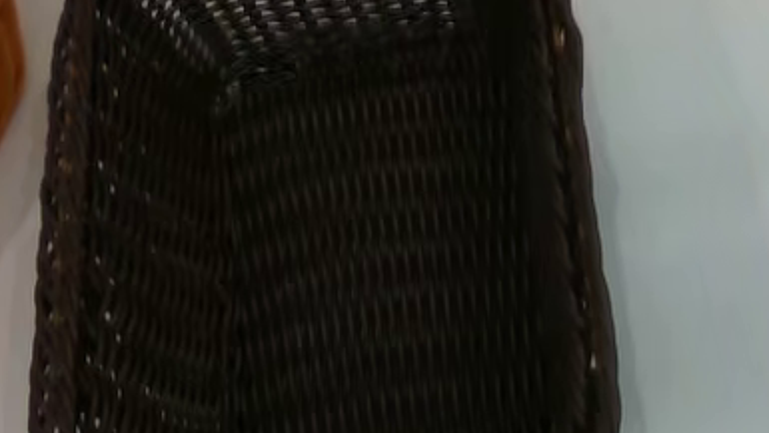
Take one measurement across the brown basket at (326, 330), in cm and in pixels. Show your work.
Real size ≈ 20.7 cm
Edges: (41, 243), (594, 222)
Size in the image = √((594 - 41)² + (243 - 222)²) = 553 px
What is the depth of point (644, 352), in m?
0.512
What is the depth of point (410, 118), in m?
0.567
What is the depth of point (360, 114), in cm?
57.2
